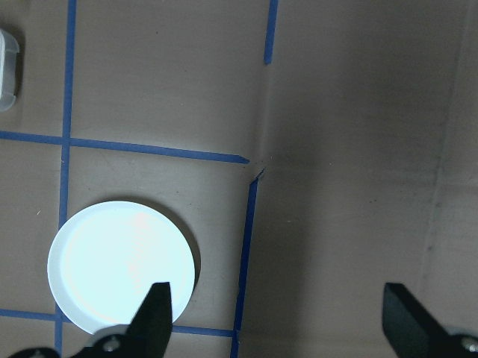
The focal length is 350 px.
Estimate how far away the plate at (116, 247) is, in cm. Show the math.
Physical size: about 18.4 cm
Edge pixels: (47, 275), (191, 253)
Size in the image = sqrt((191 - 47)^2 + (275 - 253)^2) = 146 px
Distance = focal length * physical size / size in the image = 350 * 18.4 / 146 = 44.1 cm
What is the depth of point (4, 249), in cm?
44.6
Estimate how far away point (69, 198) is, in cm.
43.9
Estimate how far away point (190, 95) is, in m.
0.424
